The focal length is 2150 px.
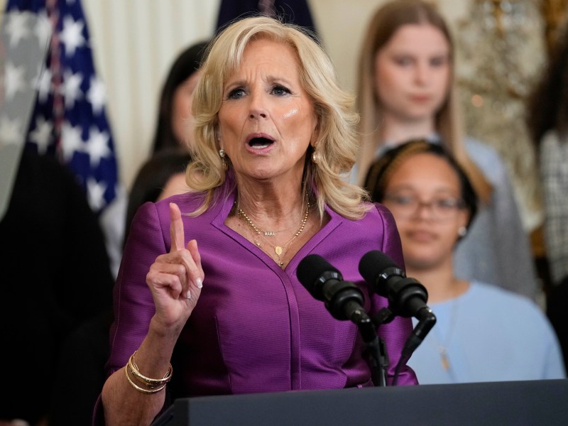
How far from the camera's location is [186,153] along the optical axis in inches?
286

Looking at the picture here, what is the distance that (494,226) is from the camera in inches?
351

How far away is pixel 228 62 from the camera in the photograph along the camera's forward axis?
419 cm

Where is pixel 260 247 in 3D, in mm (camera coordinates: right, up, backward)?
(-47, -68, -4230)

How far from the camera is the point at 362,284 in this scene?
4.18 meters

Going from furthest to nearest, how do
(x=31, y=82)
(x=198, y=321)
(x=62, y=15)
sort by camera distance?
1. (x=62, y=15)
2. (x=31, y=82)
3. (x=198, y=321)

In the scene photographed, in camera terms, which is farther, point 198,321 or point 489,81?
point 489,81

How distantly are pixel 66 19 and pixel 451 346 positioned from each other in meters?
3.87

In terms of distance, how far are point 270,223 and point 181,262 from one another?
61 cm

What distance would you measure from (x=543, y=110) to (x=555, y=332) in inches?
65.9

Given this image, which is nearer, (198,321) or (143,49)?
(198,321)

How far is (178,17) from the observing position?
11156 mm

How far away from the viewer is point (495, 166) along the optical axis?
9086 mm

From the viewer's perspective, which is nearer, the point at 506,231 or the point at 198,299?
the point at 198,299

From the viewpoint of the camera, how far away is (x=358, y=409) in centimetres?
335

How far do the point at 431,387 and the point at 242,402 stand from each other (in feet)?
1.08

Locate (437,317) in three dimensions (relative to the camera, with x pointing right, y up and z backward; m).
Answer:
(0.50, -0.34, -6.98)

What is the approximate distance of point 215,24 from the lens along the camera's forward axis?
34.1ft

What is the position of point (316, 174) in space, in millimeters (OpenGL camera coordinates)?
(66, 79, -4406)

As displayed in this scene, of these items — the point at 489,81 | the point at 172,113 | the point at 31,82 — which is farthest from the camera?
the point at 489,81

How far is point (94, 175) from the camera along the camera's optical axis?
10008 mm

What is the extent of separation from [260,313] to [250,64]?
51cm

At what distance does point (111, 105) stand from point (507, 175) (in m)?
2.61
